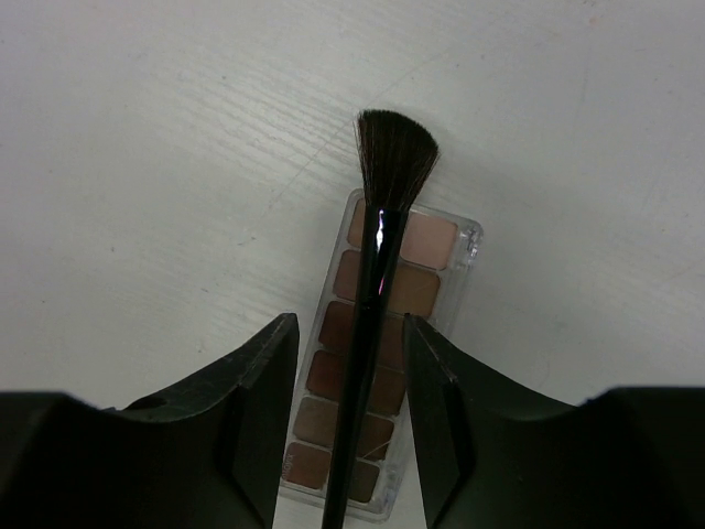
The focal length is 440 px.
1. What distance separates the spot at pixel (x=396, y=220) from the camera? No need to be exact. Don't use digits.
one hundred sixty millimetres
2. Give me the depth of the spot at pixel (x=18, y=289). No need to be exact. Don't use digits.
one hundred eighty millimetres
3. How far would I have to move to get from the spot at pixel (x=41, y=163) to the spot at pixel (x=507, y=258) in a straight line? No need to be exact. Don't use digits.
one hundred ninety millimetres
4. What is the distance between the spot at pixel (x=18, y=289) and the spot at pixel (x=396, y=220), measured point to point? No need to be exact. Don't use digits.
one hundred sixty millimetres
